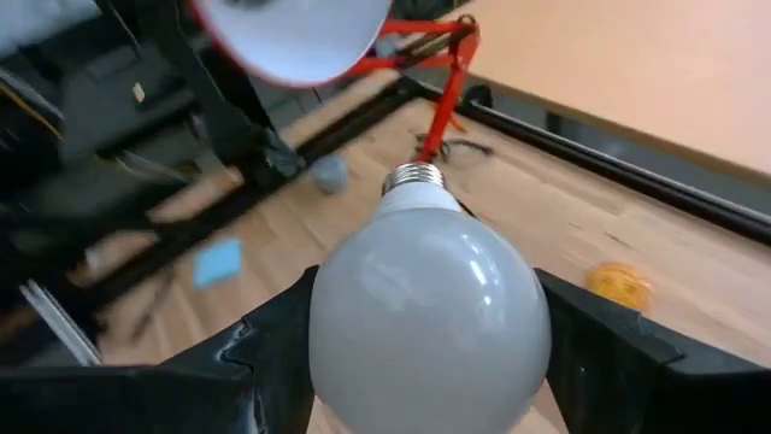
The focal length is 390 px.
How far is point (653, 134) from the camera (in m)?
0.618
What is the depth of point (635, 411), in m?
0.063
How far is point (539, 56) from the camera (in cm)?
86.4
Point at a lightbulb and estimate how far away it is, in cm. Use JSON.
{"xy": [424, 310], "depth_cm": 7.8}
